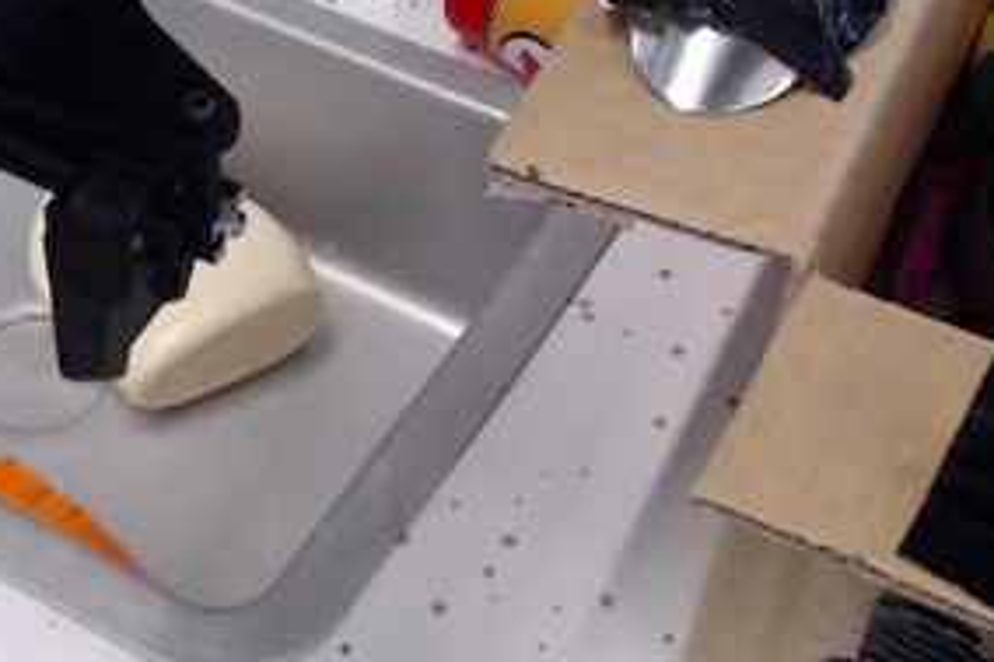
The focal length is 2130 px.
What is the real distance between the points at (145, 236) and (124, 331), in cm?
2.1
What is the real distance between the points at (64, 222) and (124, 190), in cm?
1.1
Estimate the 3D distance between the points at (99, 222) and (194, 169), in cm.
1.7
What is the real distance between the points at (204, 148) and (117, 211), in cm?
2.0
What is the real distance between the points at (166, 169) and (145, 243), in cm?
1.3
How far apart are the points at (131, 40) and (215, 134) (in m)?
0.024
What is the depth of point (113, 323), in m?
0.343
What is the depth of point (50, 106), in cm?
31.7
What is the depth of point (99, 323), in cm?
34.5
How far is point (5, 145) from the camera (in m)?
0.340
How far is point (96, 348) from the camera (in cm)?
35.3
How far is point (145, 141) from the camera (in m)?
0.315
